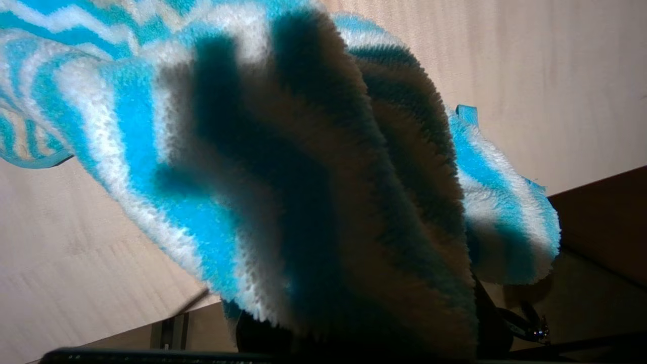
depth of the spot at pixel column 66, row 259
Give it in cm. 23.0
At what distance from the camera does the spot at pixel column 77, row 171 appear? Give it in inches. 8.5
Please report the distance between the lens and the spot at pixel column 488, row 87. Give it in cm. 22.7
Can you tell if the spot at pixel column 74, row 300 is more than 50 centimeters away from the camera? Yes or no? No
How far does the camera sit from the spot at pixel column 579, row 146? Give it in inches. 9.6
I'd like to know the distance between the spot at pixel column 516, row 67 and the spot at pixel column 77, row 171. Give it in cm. 30.6
